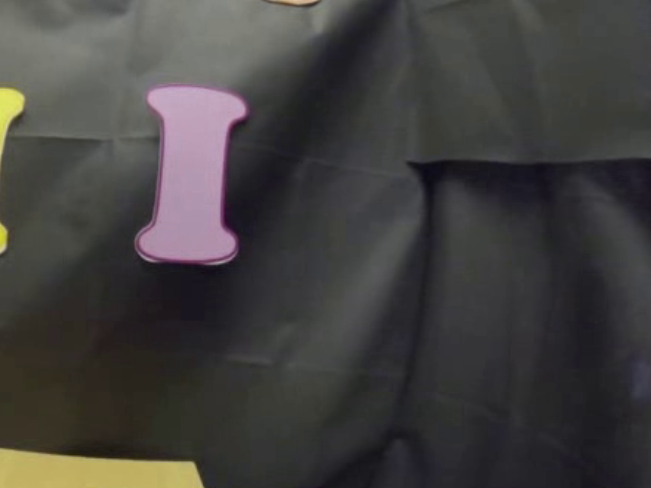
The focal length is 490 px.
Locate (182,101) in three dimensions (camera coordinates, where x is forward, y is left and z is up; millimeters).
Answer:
(777, 220, 284)

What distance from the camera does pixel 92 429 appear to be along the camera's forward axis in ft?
2.343

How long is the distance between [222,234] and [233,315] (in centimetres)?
16.1

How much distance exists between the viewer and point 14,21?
69.7cm

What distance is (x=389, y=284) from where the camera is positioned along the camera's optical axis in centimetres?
95.2

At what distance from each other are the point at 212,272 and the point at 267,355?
19.6 centimetres

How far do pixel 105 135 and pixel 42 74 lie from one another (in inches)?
7.25

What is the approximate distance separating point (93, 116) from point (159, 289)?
1.176 ft

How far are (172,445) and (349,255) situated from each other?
1.709 ft

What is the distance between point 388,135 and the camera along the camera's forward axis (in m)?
0.995

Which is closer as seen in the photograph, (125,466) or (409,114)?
(125,466)

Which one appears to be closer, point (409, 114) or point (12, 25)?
point (12, 25)

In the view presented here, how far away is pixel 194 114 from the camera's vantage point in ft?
2.570

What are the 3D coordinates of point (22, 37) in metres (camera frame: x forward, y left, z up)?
(0.700, 0.491, 0.473)

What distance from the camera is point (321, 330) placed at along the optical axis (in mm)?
889

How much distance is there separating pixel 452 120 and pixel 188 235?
604 millimetres

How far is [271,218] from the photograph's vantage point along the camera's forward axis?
2.812 ft

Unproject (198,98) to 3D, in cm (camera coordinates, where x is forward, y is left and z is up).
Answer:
(78.8, 19.4, 29.1)

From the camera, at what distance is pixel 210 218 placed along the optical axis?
2.588ft

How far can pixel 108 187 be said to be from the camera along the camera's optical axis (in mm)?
732

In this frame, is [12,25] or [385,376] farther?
[385,376]
